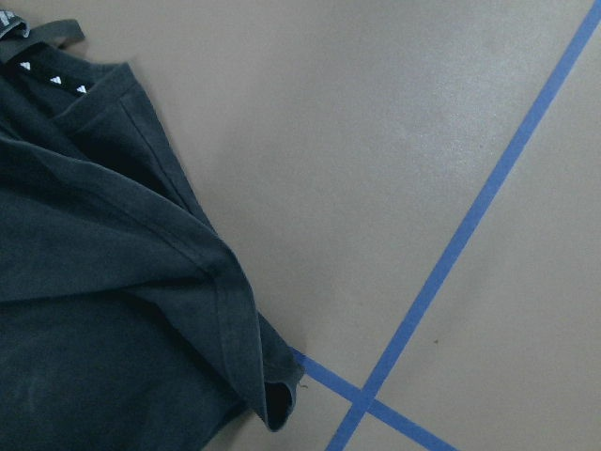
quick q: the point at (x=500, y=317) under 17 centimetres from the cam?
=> no
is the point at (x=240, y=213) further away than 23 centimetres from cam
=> yes
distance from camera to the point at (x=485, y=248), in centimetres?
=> 29 centimetres
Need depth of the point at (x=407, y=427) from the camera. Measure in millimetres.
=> 279 millimetres
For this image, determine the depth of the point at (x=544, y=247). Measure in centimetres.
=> 29 centimetres
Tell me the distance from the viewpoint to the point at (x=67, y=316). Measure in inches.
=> 11 inches
